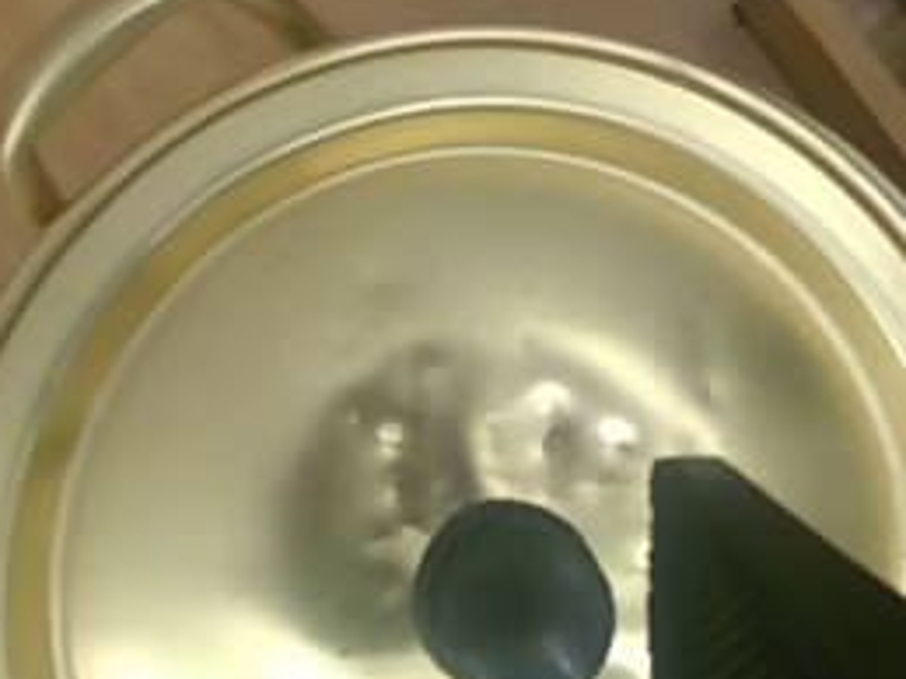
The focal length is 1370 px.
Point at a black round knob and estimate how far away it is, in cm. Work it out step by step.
Position in the image: (512, 593)
Endpoints: (423, 556), (608, 649)
Apparent size = √((608 − 423)² + (649 − 556)²) = 207 px
Real size ≈ 2.7 cm
Depth = focal length × real size / apparent size = 1370 × 2.7 / 207 = 17.9 cm
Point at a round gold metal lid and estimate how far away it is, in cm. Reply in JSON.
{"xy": [418, 278], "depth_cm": 20.7}
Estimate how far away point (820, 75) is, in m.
0.28
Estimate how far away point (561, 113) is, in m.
0.21
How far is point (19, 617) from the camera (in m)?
0.20
